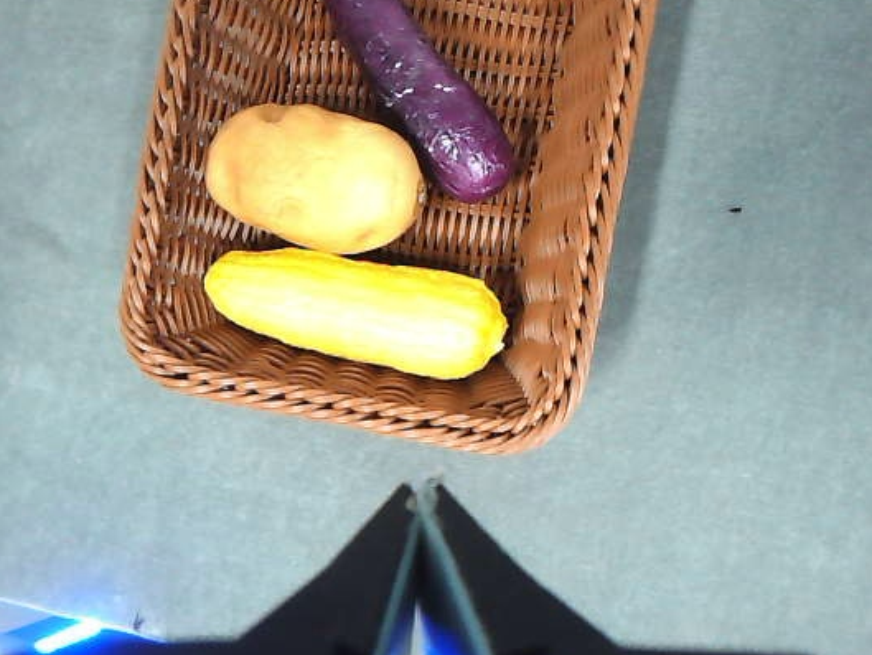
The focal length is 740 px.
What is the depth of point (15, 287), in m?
0.381
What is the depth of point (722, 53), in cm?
34.4
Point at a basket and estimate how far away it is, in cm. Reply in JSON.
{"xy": [546, 37], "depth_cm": 34.6}
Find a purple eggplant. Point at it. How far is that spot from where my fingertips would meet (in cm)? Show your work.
Where the fingertips would meet: at (429, 499), depth ≈ 13.4 cm
Purple eggplant: at (459, 139), depth ≈ 30.3 cm
Forward = object depth - fingertip depth = 30.3 - 13.4 = 16.9 cm
Right of the fingertips ≈ 1.2 cm
Down from the fingertips ≈ -11.4 cm
Straight-line distance = sqrt(forward^2 + right^2 + down^2) = sqrt(16.9^2 + 1.2^2 + (-11.4)^2) = 20.4 cm
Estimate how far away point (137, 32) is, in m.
0.372
